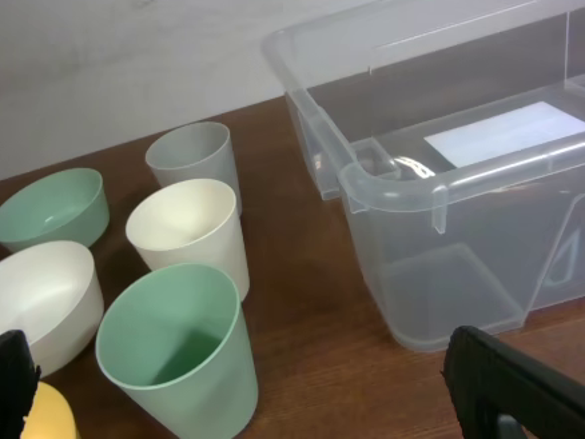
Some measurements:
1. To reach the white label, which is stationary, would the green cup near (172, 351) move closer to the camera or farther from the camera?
Farther
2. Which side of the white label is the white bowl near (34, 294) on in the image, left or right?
Left
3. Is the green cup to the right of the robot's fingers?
No
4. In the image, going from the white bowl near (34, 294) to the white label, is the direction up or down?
Up
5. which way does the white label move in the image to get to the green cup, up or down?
Down
